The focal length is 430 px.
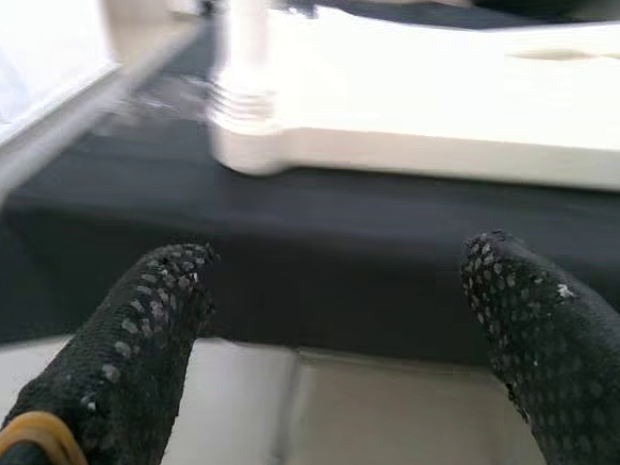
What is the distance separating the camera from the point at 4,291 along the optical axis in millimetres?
269

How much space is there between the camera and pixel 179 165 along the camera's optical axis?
295 millimetres

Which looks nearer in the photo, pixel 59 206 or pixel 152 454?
pixel 152 454

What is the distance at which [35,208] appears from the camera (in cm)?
25.4

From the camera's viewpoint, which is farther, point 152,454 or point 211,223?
point 211,223

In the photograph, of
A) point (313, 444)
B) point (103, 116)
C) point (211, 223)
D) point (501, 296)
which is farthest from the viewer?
point (313, 444)

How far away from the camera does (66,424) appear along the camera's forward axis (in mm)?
54

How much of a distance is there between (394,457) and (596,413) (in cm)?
90.8

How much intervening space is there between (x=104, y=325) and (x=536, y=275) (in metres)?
0.07

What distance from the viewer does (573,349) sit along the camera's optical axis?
0.07 metres

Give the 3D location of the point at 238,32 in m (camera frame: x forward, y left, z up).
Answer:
(0.235, 0.040, 0.110)

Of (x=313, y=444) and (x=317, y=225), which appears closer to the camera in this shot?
(x=317, y=225)

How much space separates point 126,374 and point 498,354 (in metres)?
0.07

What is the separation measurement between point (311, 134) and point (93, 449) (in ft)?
0.79

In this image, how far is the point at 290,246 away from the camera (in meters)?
0.24

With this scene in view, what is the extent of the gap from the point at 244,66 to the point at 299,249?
11.0 cm

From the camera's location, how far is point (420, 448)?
2.844ft

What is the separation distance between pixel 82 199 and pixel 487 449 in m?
0.90

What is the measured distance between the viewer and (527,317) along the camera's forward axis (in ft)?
0.25

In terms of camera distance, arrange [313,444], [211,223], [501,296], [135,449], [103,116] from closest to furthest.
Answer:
1. [135,449]
2. [501,296]
3. [211,223]
4. [103,116]
5. [313,444]

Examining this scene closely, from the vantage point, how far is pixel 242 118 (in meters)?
0.26

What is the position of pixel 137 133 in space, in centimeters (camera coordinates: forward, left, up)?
(33.0, 13.4, 7.7)

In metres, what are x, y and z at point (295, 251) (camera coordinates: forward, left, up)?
(0.246, 0.008, -0.012)
